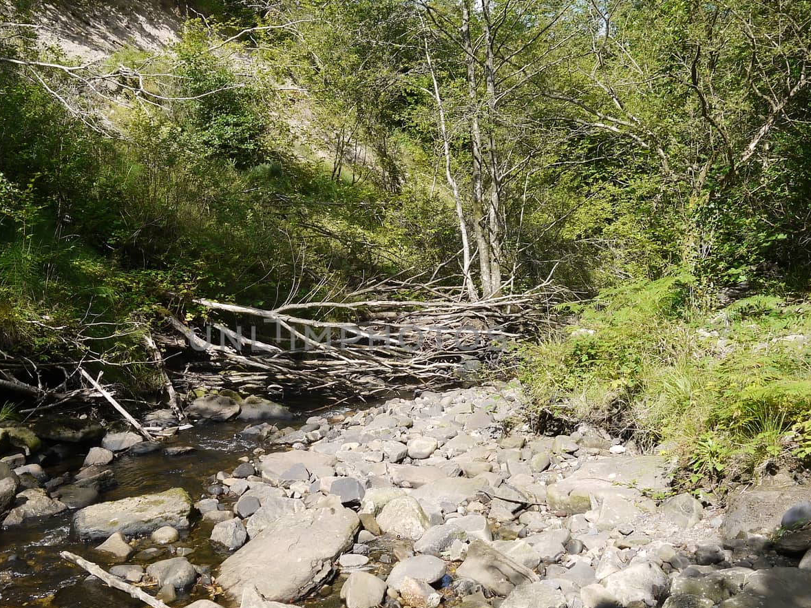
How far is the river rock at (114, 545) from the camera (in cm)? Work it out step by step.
Endpoints: (97, 551), (119, 532)
Real size ≈ 23.8 cm
Size in pixels = sqrt((119 - 97)^2 + (551 - 532)^2) = 29 px
Focal length ≈ 650 px
Distance = focal length * real size / size in pixels = 650 * 23.8 / 29 = 533.4 cm
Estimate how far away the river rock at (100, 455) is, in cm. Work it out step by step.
Endpoints: (84, 457), (114, 456)
Real size ≈ 33.8 cm
Size in pixels = sqrt((114 - 84)^2 + (457 - 456)^2) = 30 px
Distance = focal length * real size / size in pixels = 650 * 33.8 / 30 = 732.3 cm
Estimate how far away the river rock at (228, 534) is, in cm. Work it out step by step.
Endpoints: (209, 536), (247, 536)
Real size ≈ 31.1 cm
Size in pixels = 247 - 209 = 38 px
Distance = focal length * real size / size in pixels = 650 * 31.1 / 38 = 532.0 cm
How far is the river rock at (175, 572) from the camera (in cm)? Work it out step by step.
Endpoints: (146, 573), (197, 573)
Real size ≈ 37.1 cm
Size in pixels = 197 - 146 = 51 px
Distance = focal length * real size / size in pixels = 650 * 37.1 / 51 = 472.8 cm
